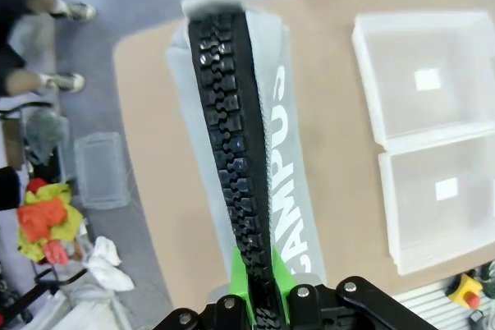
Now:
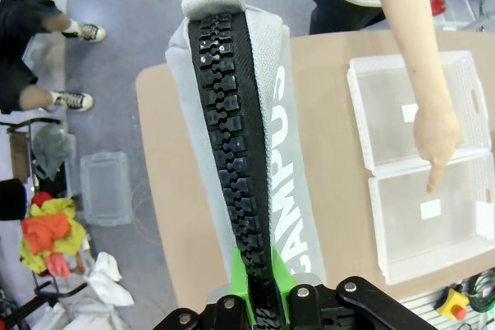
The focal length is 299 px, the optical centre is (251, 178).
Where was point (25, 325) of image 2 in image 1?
[28, 314]
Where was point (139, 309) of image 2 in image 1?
[140, 293]
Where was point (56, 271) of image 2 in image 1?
[54, 258]
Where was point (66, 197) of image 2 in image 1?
[60, 182]
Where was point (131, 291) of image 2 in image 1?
[131, 275]
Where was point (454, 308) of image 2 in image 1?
[467, 295]
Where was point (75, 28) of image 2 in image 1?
[63, 8]
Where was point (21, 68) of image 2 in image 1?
[9, 53]
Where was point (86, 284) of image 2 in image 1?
[86, 270]
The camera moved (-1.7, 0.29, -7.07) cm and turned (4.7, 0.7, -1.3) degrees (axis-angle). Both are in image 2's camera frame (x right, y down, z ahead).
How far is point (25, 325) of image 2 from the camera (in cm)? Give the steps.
Same point in image 1: (28, 314)
Lens distortion: too large to triangulate
Depth by eye ≈ 166.8 cm
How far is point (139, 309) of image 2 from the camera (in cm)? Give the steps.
Same point in image 1: (140, 293)
Lens distortion: too large to triangulate
Depth by eye ≈ 155.6 cm
